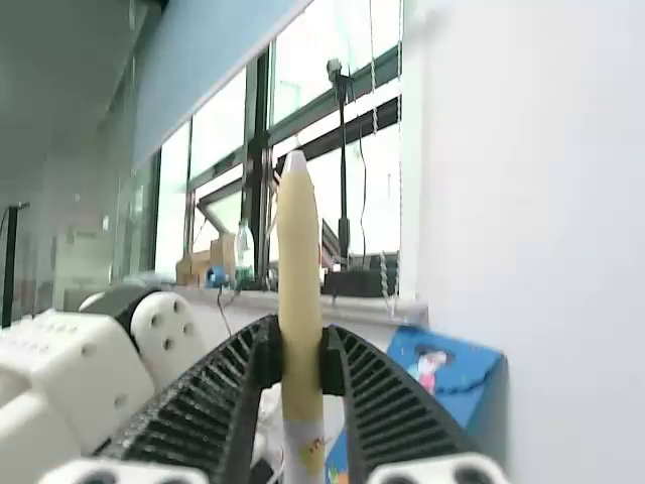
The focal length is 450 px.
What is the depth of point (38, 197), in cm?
265.9
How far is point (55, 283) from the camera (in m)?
2.59
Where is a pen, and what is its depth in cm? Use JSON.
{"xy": [299, 304], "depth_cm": 12.4}
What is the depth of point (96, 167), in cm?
273.5
